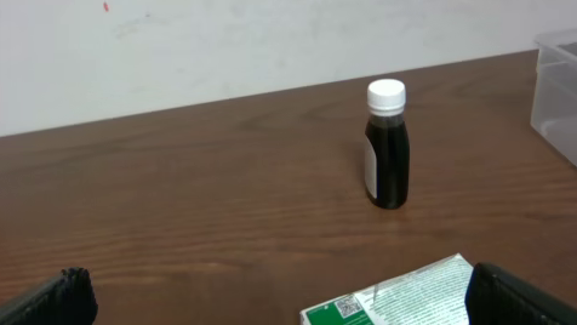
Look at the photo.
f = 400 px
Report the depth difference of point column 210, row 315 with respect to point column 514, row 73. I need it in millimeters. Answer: -265
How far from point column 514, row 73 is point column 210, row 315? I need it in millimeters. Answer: 518
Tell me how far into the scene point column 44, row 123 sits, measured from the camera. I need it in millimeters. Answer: 607
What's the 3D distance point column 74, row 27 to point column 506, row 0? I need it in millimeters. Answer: 616
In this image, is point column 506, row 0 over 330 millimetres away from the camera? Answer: Yep
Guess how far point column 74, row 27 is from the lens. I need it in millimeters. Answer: 531
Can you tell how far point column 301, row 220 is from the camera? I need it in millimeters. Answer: 367
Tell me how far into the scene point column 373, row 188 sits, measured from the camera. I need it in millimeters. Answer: 363
